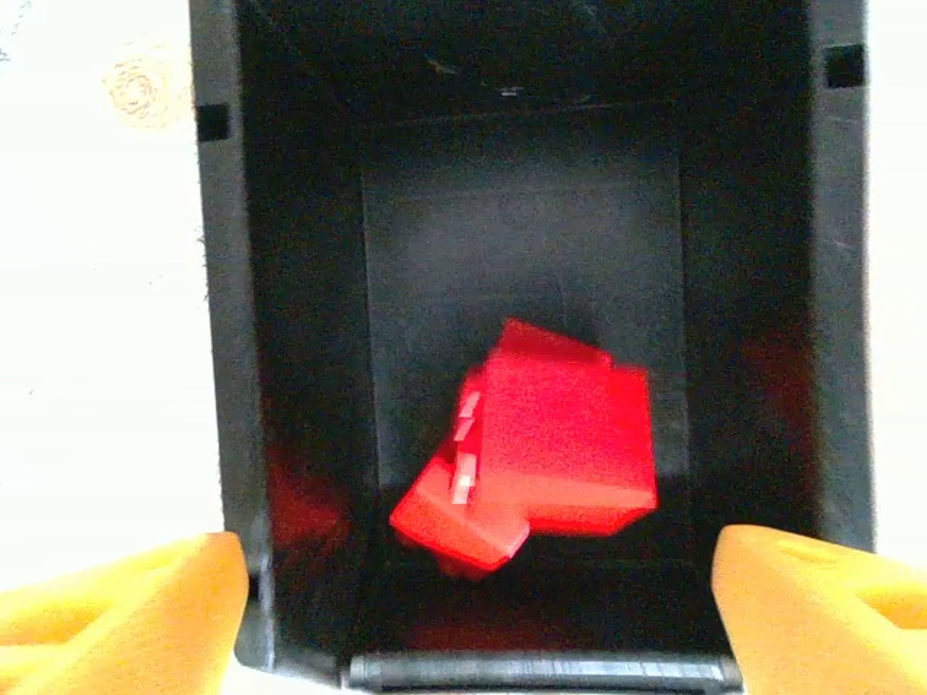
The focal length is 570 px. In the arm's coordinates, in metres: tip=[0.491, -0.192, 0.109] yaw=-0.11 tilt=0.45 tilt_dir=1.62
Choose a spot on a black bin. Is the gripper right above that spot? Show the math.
Black bin: at (623, 174)
Where the gripper would land: (491, 490)
Gap right in the image ≈ 0.040 m
Gap up in the image ≈ 0.085 m
Image right, in the arm's axes = (cos(yaw), sin(yaw)) = (cos(-0.11), sin(-0.11)) = (0.994, -0.110)
Image up, in the arm's axes = (-sin(yaw), cos(yaw)) = (0.110, 0.994)
Move = gap right × image right + gap up × image up = 0.040 × (0.994, -0.110) + 0.085 × (0.110, 0.994) = (0.049, 0.080) m
New position = tip + move = (0.491, -0.192) + (0.049, 0.080) = (0.540, -0.112) m
Distance to move = √(0.049² + 0.080²) = 0.094 m
Lined up (within 0.02 m)? 0.094 ≥ 0.02, so no
